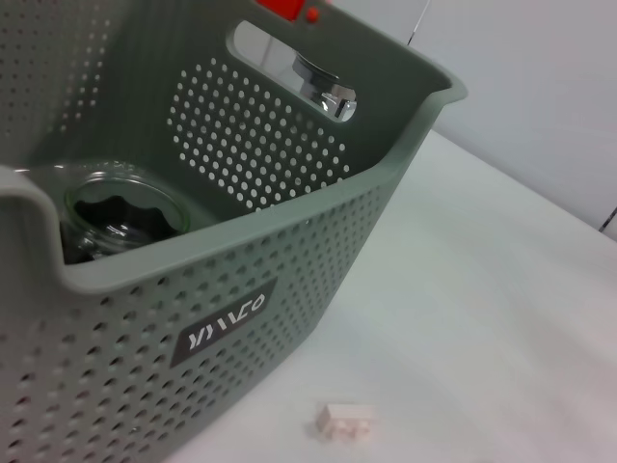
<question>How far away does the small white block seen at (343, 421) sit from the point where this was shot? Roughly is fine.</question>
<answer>14 in</answer>
